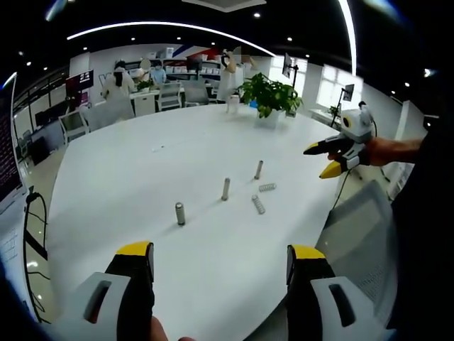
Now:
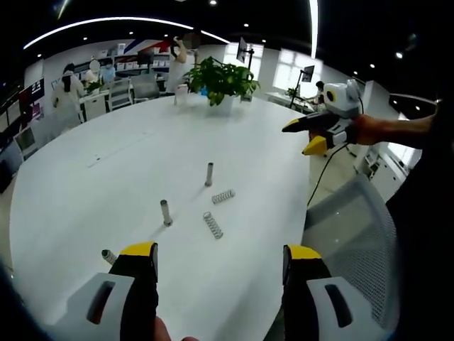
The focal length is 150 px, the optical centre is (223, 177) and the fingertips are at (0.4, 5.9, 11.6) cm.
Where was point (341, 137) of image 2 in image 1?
[354, 161]
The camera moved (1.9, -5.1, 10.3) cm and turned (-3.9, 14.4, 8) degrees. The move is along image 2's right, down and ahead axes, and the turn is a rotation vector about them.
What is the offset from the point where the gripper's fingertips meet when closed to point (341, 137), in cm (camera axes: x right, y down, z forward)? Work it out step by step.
Match in image 1: (354, 161)
Lens distortion: too large to triangulate
Depth by eye ≈ 20.5 cm
Right of the camera ≈ 21.6 cm
Down from the camera ≈ -7.3 cm
Offset = (right, down, depth) - fingertips = (21.6, -7.3, 20.5) - (0.4, 5.9, 11.6) = (21.2, -13.2, 8.9) cm
Is that point where the fingertips would close? no
